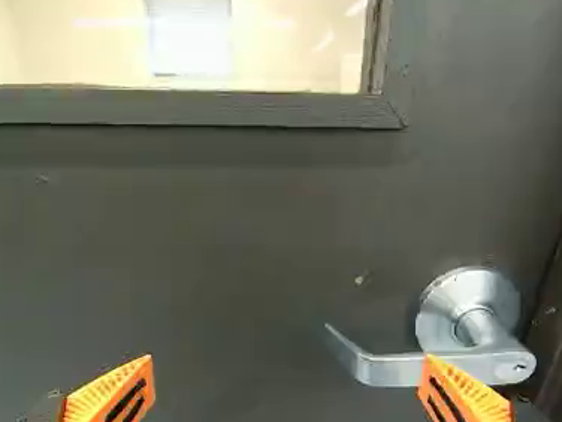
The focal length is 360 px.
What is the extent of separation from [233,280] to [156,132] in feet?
0.39

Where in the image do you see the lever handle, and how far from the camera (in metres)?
(389, 368), 0.222 metres

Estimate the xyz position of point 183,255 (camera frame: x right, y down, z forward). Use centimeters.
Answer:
(-7.5, 3.4, 27.3)

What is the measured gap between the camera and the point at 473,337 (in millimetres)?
259

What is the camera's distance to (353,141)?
26.3cm

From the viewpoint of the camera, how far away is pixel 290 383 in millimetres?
301

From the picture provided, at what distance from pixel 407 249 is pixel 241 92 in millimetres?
166

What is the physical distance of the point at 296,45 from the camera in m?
0.28

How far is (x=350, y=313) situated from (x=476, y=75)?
189 millimetres

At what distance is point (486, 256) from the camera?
284 mm

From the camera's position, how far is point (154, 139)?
10.08 inches

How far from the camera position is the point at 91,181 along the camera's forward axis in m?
0.26

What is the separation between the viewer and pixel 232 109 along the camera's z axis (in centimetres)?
24.8

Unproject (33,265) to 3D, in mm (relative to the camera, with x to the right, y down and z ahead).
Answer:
(-189, 41, 267)

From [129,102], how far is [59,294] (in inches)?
6.15
